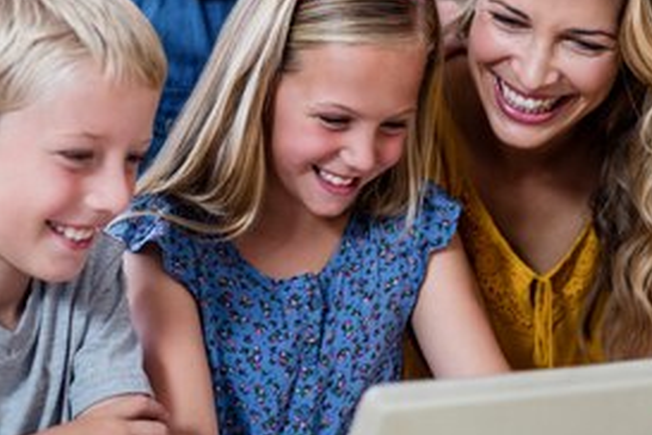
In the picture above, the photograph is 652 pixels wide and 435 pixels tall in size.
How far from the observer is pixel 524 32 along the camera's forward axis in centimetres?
141

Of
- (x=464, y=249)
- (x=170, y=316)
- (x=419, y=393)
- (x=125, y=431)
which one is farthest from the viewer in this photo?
(x=464, y=249)

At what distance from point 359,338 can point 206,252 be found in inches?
7.3

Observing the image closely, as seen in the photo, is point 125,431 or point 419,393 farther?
point 125,431

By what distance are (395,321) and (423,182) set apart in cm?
15

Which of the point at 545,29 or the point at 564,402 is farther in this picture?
the point at 545,29

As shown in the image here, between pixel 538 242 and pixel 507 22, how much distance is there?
0.31 meters

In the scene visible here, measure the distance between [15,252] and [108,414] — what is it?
5.7 inches

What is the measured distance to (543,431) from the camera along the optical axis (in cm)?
87

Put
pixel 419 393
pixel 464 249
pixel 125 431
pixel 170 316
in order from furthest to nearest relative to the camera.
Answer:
1. pixel 464 249
2. pixel 170 316
3. pixel 125 431
4. pixel 419 393

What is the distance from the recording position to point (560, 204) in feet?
5.33

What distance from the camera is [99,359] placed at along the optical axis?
1.08m

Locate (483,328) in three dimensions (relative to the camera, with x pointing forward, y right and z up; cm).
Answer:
(137, 16, -12)

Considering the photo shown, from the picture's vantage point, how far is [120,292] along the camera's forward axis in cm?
114

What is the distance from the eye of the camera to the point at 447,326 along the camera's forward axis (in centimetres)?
136

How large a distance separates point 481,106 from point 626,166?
0.66 ft

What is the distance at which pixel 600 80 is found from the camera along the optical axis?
1423 millimetres

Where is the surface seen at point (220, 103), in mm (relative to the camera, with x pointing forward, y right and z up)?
(1266, -102, 110)

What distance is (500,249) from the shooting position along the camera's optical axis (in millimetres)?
1538

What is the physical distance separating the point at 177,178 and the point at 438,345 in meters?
0.33

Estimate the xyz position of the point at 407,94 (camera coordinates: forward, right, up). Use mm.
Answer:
(1273, 80, 120)

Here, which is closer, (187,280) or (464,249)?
(187,280)

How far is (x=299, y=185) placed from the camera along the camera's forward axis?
1.29m
